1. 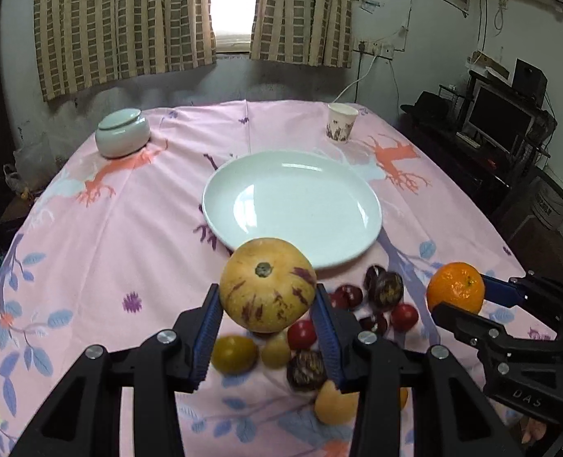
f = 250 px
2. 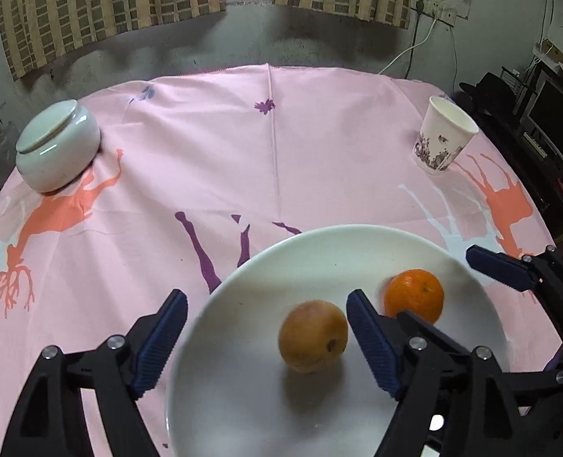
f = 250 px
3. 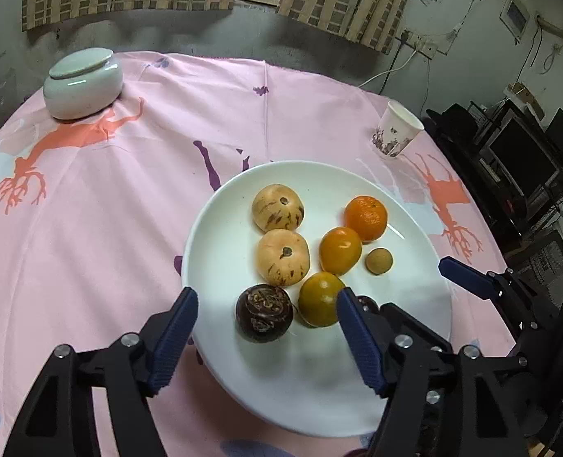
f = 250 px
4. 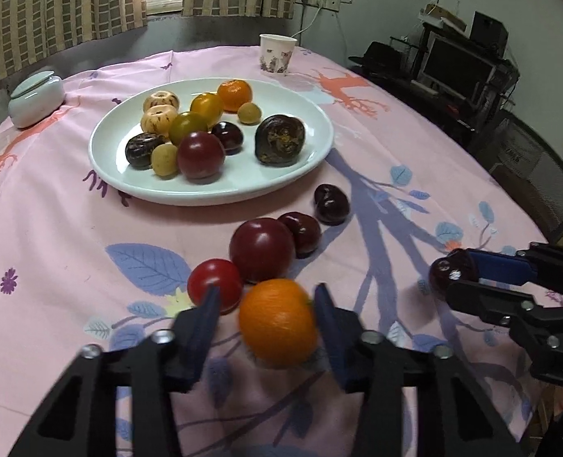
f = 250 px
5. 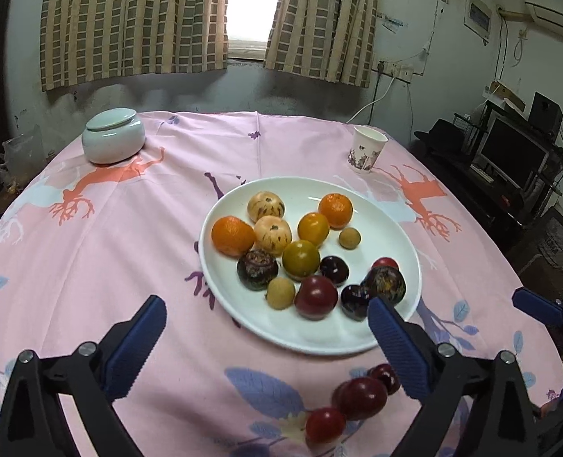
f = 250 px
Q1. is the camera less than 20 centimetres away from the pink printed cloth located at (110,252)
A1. no

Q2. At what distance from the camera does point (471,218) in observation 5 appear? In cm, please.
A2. 42.0

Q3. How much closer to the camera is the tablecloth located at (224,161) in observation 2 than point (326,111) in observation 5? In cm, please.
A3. 85.1

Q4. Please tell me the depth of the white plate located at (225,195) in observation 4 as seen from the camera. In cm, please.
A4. 16.0

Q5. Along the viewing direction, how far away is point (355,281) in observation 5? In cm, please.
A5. 27.4

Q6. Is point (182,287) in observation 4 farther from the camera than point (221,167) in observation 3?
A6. no

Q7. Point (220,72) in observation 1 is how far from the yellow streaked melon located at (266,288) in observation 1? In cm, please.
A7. 119.7

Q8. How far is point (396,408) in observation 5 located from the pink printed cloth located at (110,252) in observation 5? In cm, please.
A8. 34.6

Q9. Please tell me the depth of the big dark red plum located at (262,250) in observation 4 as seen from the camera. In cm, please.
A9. 13.6

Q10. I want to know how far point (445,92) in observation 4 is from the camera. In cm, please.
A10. 106.4

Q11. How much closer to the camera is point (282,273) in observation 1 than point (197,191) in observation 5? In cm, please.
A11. 25.4

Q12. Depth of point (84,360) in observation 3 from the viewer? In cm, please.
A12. 6.0

